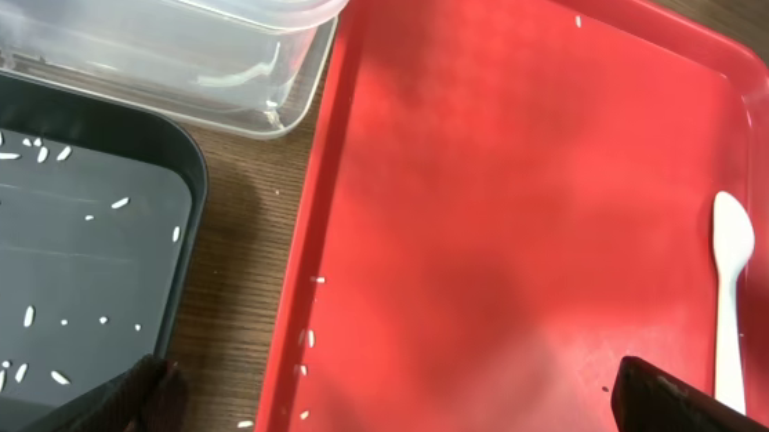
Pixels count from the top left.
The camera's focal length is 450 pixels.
From the end effector fingertips to the red tray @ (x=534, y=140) it is 7.5 inches.
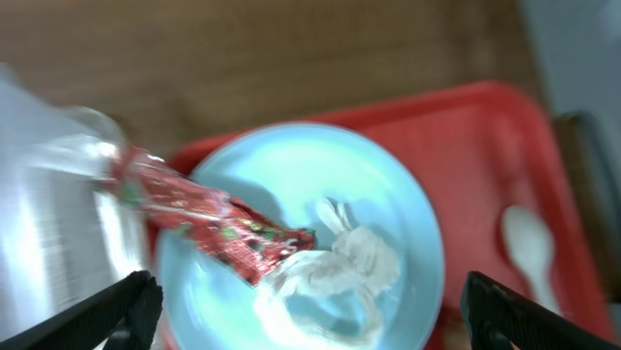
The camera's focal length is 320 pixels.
From the end effector fingertips to the red wrapper it is 5.9 inches.
